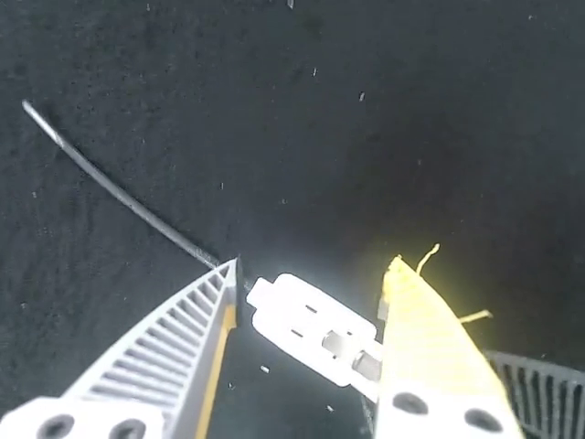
Pixel (484, 26) is at a depth of 25.0 cm.
Pixel (189, 165) is at a depth of 20.7 cm.
Pixel (409, 131) is at a depth of 22.9 cm.
Pixel (114, 265) is at a depth of 19.3 cm.
Pixel (49, 334) is at a depth of 18.3 cm.
